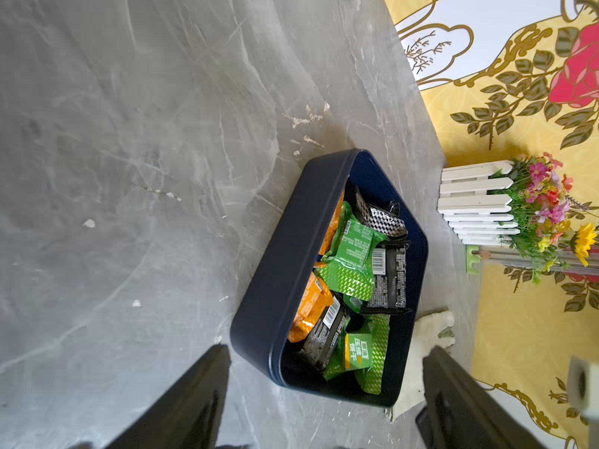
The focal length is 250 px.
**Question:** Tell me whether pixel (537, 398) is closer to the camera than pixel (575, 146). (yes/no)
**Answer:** No.

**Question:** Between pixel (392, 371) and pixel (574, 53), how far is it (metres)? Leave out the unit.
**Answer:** 0.479

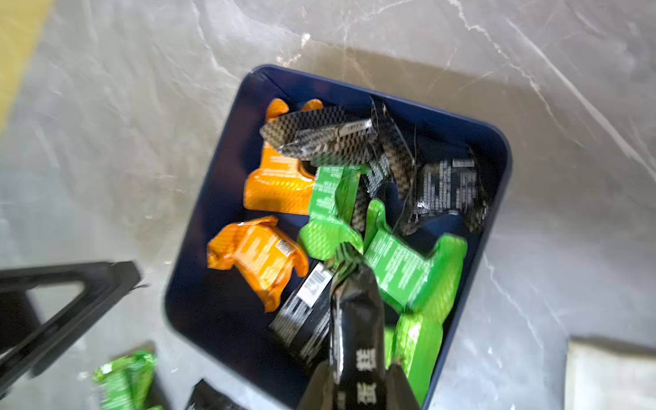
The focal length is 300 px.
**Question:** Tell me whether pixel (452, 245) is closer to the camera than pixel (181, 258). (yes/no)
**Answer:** Yes.

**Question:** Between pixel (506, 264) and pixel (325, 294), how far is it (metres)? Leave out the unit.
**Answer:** 0.127

